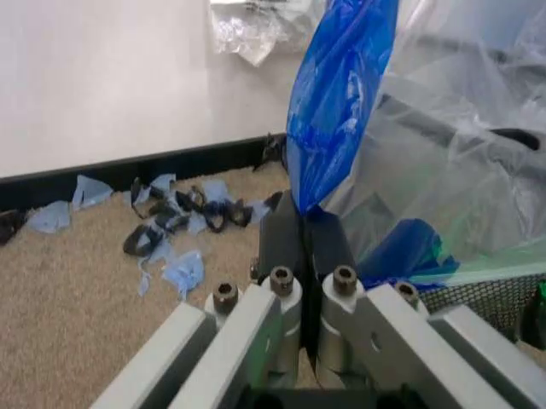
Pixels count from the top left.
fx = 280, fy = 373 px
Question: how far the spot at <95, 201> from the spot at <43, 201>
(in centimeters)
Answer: about 7.6 centimeters

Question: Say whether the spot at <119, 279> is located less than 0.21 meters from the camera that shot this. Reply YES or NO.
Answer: NO

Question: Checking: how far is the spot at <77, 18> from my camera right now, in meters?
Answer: about 0.379 meters

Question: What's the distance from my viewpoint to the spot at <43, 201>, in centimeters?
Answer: about 45.1 centimeters

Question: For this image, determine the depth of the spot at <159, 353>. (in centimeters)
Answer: about 6.5 centimeters

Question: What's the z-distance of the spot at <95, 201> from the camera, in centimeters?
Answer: about 47.4 centimeters

